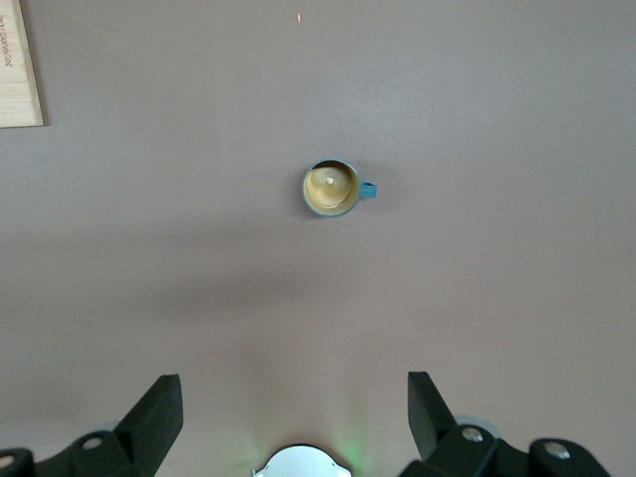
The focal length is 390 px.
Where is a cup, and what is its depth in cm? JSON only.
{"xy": [334, 188], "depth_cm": 62.4}
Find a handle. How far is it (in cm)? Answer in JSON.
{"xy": [368, 189], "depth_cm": 60.2}
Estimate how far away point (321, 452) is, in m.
0.723
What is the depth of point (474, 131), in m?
0.604
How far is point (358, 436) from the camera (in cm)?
72.7
